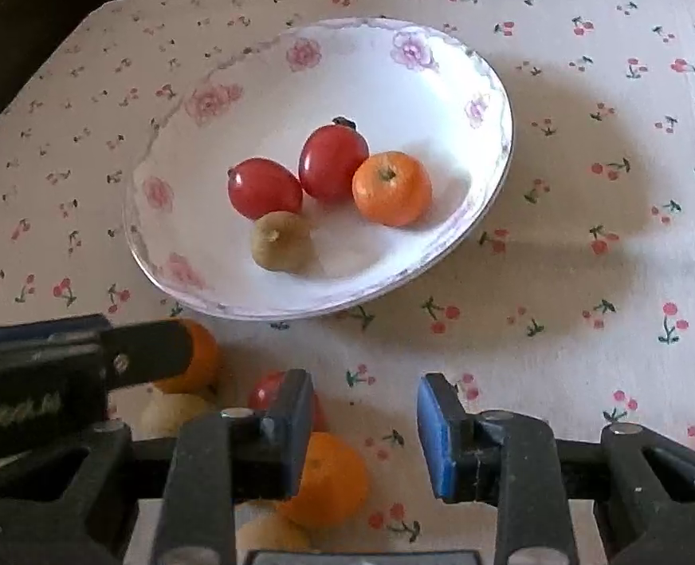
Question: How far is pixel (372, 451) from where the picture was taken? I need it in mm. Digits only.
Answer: 221

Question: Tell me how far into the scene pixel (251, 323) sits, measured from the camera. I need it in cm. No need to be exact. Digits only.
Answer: 26

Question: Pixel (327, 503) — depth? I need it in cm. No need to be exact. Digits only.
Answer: 19

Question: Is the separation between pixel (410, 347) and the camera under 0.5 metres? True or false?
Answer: true

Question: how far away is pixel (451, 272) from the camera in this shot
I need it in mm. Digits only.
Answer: 250

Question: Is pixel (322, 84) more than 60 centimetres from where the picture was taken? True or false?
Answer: false

